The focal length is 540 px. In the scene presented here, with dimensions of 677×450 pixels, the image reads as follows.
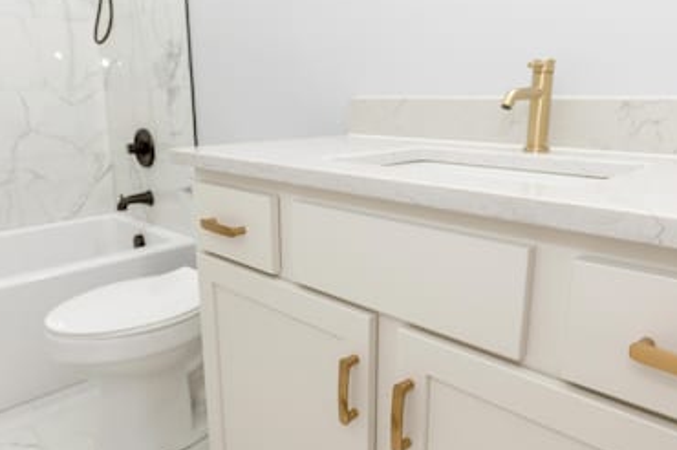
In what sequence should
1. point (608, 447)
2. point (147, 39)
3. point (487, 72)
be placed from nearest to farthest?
point (608, 447) → point (487, 72) → point (147, 39)

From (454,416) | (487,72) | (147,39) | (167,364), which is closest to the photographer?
(454,416)

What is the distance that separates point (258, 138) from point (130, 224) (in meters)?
0.95

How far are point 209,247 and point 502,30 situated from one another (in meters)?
0.74

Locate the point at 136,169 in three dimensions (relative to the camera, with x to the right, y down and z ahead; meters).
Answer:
(-0.87, -0.24, 2.30)

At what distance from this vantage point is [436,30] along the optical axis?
122 centimetres

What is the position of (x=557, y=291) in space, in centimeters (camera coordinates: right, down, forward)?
(24, 7, 60)

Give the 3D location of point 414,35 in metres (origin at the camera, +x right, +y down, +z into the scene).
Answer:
(0.17, -0.43, 1.26)

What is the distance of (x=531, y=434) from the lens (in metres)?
0.64

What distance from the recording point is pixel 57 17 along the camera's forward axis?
2.21 m

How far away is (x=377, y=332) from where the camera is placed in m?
0.79

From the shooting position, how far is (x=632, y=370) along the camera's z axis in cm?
55

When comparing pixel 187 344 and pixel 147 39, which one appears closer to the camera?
pixel 187 344

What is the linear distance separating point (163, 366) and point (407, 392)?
2.84 ft

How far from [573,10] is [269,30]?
850mm

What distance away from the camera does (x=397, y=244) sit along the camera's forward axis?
2.41 ft

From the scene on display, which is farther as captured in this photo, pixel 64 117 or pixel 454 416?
pixel 64 117

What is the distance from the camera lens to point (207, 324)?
111 cm

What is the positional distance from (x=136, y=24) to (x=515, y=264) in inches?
76.6

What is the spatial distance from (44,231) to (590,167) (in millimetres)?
2111

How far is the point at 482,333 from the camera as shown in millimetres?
660

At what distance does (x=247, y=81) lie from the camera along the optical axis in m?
1.68
